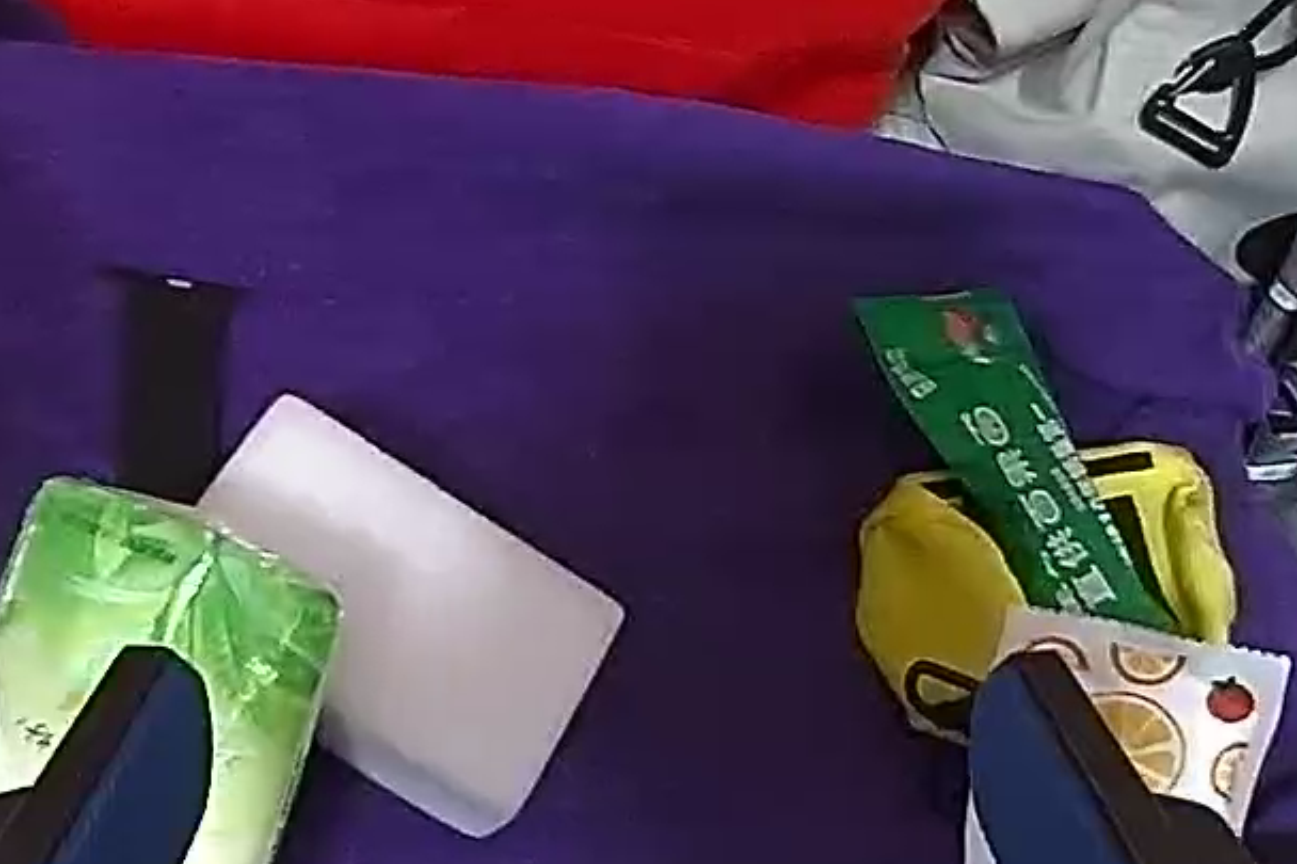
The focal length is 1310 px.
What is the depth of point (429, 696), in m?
0.23
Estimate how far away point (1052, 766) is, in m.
0.09
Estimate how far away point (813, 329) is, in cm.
33.5
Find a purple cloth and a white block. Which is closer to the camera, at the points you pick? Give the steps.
Purple cloth: pixel (583, 306), depth ~ 31.8 cm
White block: pixel (463, 662), depth ~ 23.2 cm
Depths: 23.2 < 31.8
Closer to the camera: white block
